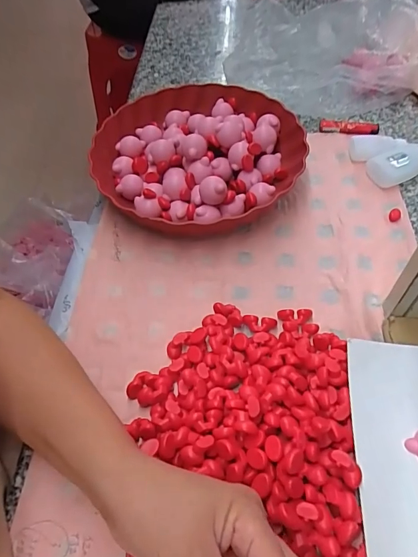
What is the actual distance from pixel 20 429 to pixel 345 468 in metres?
0.23

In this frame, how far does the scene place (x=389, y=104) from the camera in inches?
21.60

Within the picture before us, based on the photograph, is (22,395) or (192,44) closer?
(22,395)

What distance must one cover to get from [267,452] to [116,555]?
12.8 cm

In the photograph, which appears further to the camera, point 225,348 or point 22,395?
point 225,348

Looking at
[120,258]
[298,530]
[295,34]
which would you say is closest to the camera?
[298,530]

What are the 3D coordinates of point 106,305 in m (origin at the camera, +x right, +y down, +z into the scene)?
(-0.102, 0.027, 0.393)

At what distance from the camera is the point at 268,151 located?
460 mm

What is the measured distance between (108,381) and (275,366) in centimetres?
14.8

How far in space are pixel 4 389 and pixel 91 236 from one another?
200mm

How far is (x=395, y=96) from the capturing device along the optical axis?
0.55 meters

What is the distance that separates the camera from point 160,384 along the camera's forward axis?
0.33 m

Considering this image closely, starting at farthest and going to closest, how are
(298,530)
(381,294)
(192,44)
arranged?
(192,44) → (381,294) → (298,530)

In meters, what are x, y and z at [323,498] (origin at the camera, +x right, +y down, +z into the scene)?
(0.080, 0.154, 0.274)

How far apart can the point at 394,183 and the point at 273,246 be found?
165 millimetres

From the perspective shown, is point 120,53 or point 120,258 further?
point 120,53

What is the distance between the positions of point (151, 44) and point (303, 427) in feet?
2.31

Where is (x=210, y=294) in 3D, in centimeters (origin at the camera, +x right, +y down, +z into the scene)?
(0.2, 1.6, 39.8)

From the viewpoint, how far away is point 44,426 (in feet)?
0.89

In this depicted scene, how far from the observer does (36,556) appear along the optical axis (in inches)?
10.91

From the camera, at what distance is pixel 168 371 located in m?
0.34

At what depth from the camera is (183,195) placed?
1.396 ft

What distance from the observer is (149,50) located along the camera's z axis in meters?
0.70
